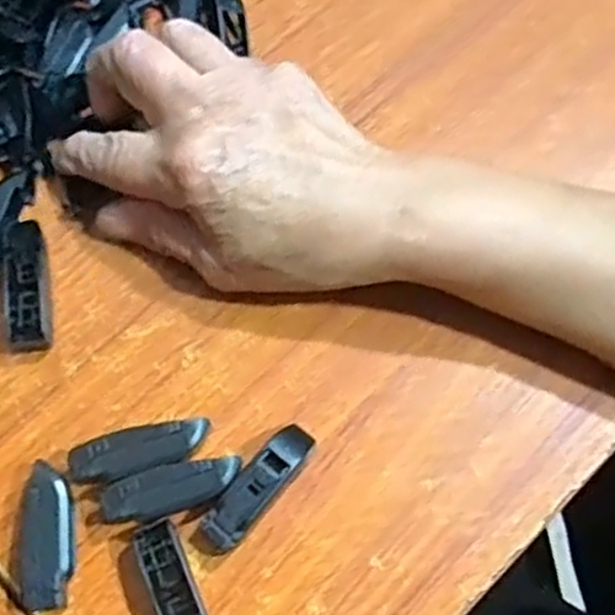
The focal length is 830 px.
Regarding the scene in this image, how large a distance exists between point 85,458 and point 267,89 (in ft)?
0.532

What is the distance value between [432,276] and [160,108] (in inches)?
4.97

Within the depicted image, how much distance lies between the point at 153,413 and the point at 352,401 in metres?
0.082

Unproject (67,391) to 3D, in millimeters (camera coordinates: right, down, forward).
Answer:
(-100, 35, 344)

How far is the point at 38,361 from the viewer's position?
34.8 centimetres

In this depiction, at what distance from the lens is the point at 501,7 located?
41.2 cm

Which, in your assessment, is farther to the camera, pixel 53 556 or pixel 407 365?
pixel 407 365

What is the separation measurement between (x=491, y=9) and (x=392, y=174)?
0.141m

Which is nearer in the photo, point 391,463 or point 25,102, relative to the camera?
point 391,463

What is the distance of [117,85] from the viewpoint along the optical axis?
0.340 m

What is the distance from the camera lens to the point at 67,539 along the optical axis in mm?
309

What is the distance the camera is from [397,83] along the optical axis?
399 mm

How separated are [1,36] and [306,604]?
0.273m

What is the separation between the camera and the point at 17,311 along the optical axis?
34.0 cm

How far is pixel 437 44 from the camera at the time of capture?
407 mm

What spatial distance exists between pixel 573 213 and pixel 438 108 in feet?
0.340

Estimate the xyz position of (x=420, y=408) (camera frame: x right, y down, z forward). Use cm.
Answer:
(4.6, 4.2, 34.0)

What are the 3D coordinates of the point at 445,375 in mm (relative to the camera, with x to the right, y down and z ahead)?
(58, 29, 346)

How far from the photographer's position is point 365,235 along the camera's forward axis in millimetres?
316

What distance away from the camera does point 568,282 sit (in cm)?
31.2
